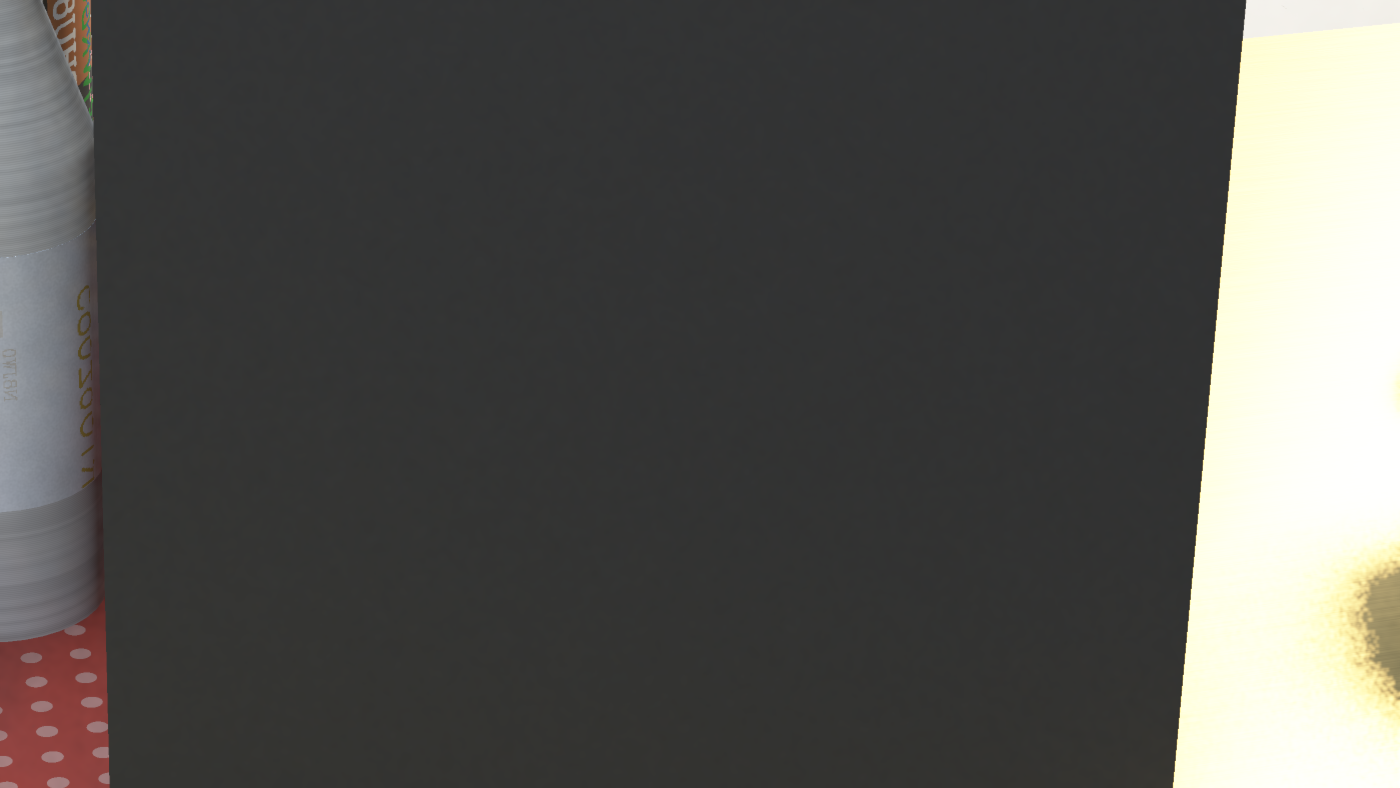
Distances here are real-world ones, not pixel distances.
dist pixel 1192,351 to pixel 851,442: 8.6 centimetres
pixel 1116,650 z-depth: 117.5 centimetres
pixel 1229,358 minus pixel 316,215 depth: 34.8 centimetres
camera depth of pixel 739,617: 116.7 centimetres
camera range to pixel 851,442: 114.7 centimetres
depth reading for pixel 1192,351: 113.9 centimetres
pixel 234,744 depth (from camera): 117.8 centimetres
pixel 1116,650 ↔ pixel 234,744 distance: 22.4 centimetres
